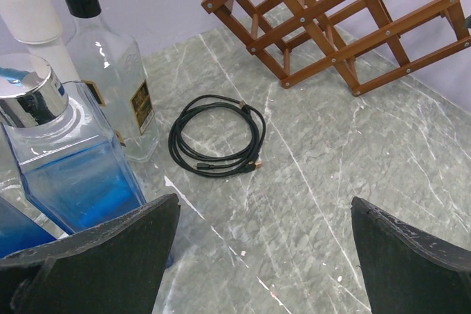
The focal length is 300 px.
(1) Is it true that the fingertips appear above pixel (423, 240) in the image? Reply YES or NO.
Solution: YES.
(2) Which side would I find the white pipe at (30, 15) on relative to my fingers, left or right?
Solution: Left.
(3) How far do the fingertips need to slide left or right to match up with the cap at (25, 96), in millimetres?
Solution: 119mm to the left.
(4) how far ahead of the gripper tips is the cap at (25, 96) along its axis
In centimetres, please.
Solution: 4cm.
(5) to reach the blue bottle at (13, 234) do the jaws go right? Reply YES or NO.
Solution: NO.
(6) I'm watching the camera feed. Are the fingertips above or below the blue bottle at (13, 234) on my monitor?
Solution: Above.
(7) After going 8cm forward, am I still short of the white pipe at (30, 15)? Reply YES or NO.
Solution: YES.
